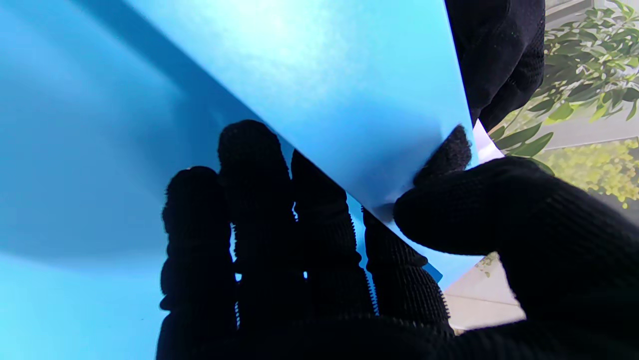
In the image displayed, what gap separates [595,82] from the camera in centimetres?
44.9

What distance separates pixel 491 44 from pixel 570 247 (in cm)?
13.6

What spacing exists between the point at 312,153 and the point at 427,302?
0.223ft

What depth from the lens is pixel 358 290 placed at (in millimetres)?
100

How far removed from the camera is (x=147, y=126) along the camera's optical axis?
0.129 meters

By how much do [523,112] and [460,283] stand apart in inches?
13.06

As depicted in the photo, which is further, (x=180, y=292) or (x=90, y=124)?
(x=90, y=124)

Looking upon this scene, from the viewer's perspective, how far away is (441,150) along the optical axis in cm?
10.3

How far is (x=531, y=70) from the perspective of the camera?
0.570 ft

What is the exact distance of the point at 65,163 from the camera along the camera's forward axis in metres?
0.121

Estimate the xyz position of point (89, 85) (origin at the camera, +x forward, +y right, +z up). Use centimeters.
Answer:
(11.2, -9.8, 3.8)

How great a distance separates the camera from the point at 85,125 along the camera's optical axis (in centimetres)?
11.8

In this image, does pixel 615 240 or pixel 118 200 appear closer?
pixel 615 240

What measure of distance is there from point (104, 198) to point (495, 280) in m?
0.473

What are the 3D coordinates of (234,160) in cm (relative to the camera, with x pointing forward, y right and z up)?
(8.7, -2.9, 0.6)

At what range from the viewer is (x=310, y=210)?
10.1cm

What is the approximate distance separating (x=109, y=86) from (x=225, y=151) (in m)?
0.072

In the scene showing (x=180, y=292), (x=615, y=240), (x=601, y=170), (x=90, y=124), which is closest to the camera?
(x=615, y=240)

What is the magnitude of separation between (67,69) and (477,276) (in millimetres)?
499

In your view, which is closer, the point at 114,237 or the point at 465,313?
the point at 114,237

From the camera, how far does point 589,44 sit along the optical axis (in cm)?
49.1

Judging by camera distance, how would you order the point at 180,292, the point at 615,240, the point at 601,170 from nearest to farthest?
the point at 615,240, the point at 180,292, the point at 601,170

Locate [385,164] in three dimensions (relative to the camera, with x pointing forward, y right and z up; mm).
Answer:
(99, 22, 5)
